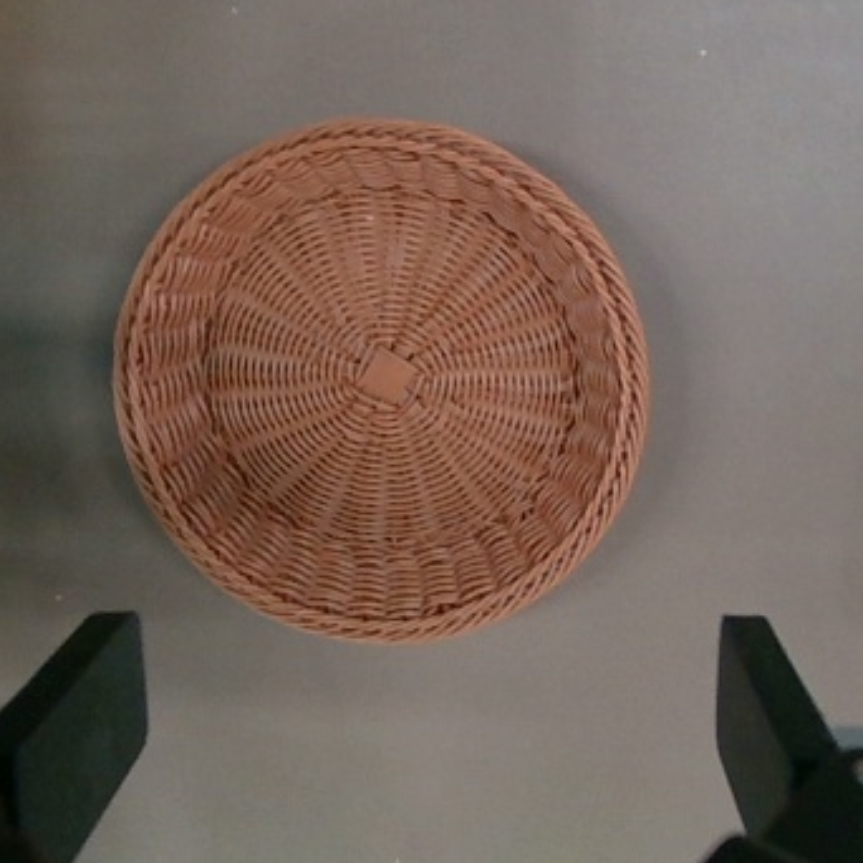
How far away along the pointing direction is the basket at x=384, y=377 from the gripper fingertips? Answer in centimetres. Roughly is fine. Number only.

41

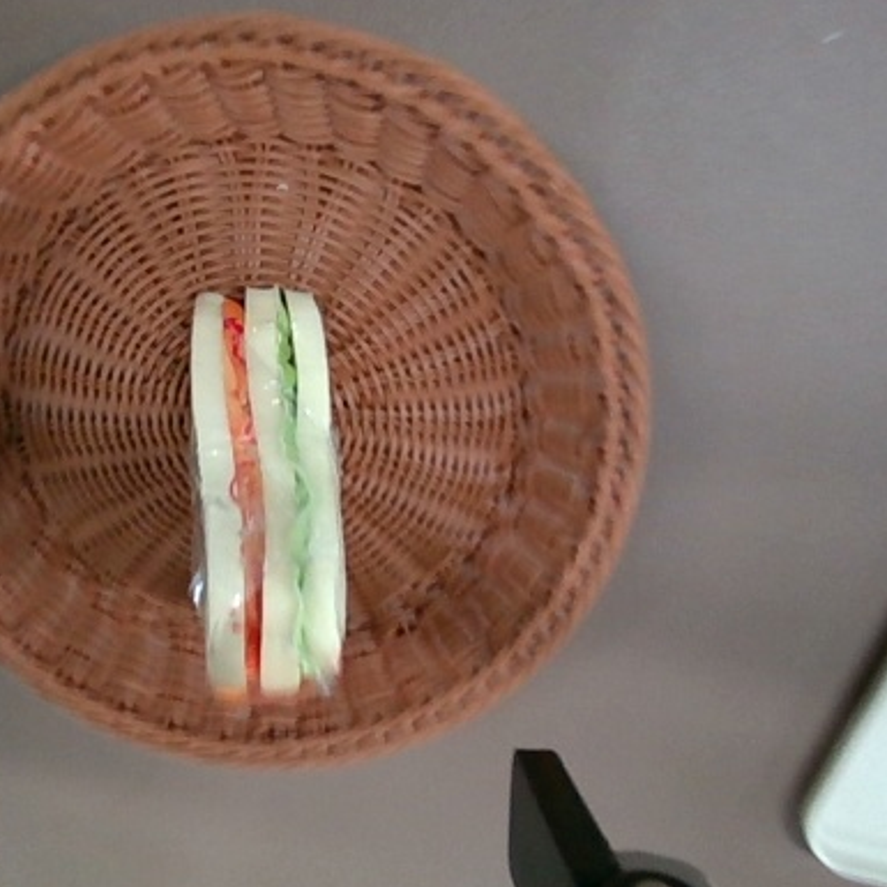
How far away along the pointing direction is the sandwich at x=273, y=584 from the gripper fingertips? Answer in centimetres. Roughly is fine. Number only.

13

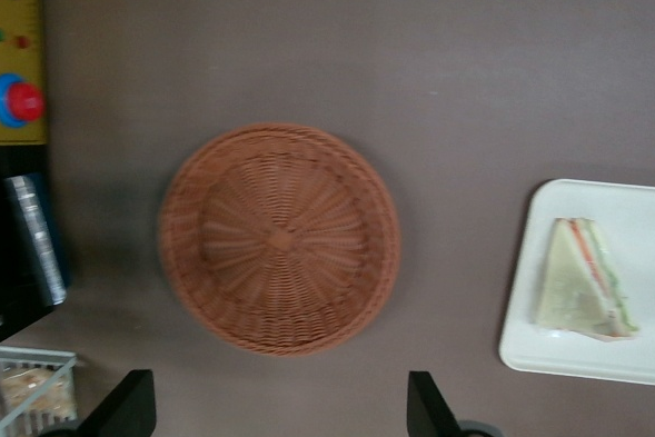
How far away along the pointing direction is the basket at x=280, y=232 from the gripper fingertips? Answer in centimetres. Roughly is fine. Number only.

40

